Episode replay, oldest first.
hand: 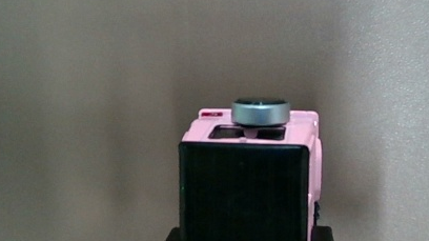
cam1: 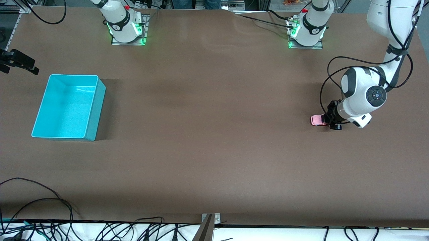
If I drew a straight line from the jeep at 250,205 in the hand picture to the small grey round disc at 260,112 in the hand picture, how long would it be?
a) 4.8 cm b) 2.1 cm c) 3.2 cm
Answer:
c
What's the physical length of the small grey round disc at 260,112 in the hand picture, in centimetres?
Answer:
2.0 cm
